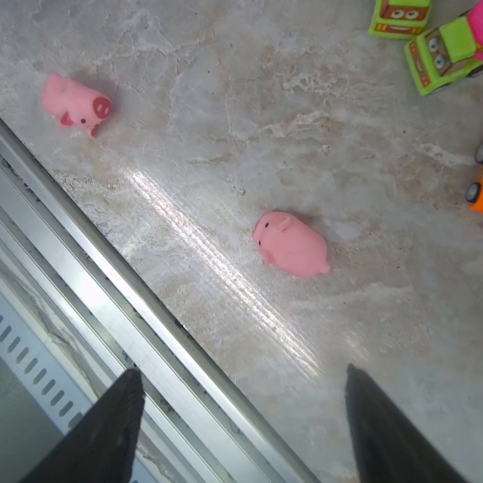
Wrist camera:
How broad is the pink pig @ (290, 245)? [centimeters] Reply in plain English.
The real width of the pink pig @ (290, 245) is roughly 2.9 centimeters.
